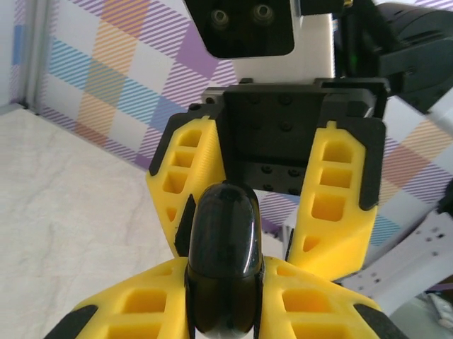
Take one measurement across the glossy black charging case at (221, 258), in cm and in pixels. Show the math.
Physical size ≈ 2.0 cm
Edge pixels: (188, 256), (263, 262)
Size in the image = sqrt((263 - 188)^2 + (262 - 256)^2) = 75 px
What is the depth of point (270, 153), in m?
0.16
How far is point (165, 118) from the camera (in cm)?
67.8
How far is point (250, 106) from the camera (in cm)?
14.6
